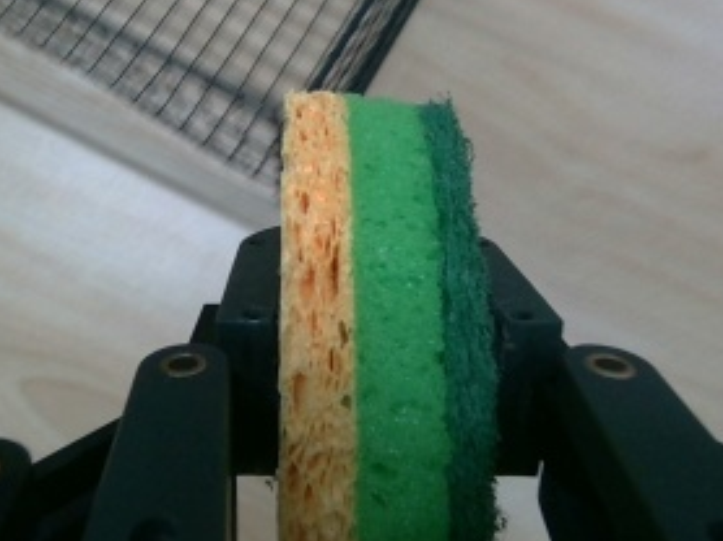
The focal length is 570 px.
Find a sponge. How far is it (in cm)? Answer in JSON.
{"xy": [388, 373], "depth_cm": 6.8}
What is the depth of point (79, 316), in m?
0.223
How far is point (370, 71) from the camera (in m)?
0.256
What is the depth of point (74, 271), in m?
0.228
